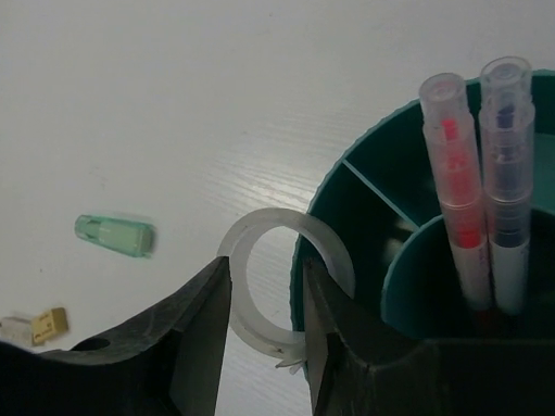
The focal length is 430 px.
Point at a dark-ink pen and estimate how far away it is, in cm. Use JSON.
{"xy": [508, 173], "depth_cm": 9.0}
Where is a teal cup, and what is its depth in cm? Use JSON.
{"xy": [360, 196], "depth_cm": 17.6}
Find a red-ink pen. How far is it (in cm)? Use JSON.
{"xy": [457, 196], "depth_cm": 9.8}
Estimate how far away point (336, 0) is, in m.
0.27
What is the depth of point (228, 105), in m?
0.31
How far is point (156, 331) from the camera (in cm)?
8.3
